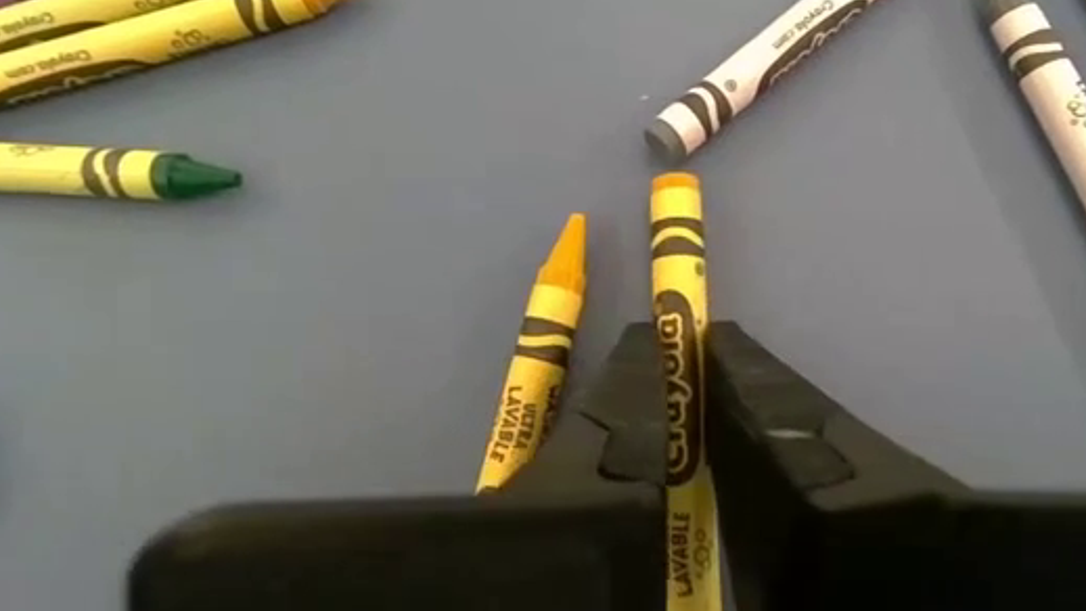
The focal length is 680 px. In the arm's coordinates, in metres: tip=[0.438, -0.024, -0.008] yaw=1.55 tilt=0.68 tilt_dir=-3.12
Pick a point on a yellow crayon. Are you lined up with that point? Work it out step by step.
Yellow crayon: pixel (674, 254)
Where the gripper would land, going straight down: (687, 366)
Gap right in the picture: about -0.001 m
Gap up in the picture: about 0.016 m
Picture right, in the arm's axes = (cos(yaw), sin(yaw)) = (cos(1.55), sin(1.55)) = (0.021, 1.000)
Picture up, in the arm's axes = (-sin(yaw), cos(yaw)) = (-1.000, 0.021)
Move = gap right * picture right + gap up * picture up = -0.001 * (0.021, 1.000) + 0.016 * (-1.000, 0.021) = (-0.016, -0.001) m
New position = tip + move = (0.438, -0.024) + (-0.016, -0.001) = (0.422, -0.025) m
Length of the move = sqrt((-0.016)^2 + (-0.001)^2) = 0.016 m
Lined up (within 0.02 m)? 0.016 < 0.02, so yes
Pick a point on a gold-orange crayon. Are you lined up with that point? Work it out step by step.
Gold-orange crayon: pixel (536, 348)
Where the gripper would land, going straight down: (687, 366)
Gap right in the picture: about -0.023 m
Gap up in the picture: about 0.002 m
Picture right, in the arm's axes = (cos(yaw), sin(yaw)) = (cos(1.55), sin(1.55)) = (0.021, 1.000)
Picture up, in the arm's axes = (-sin(yaw), cos(yaw)) = (-1.000, 0.021)
Move = gap right * picture right + gap up * picture up = -0.023 * (0.021, 1.000) + 0.002 * (-1.000, 0.021) = (-0.002, -0.023) m
New position = tip + move = (0.438, -0.024) + (-0.002, -0.023) = (0.436, -0.047) m
Length of the move = sqrt((-0.002)^2 + (-0.023)^2) = 0.023 m
Lined up (within 0.02 m)? 0.023 >= 0.02, so no
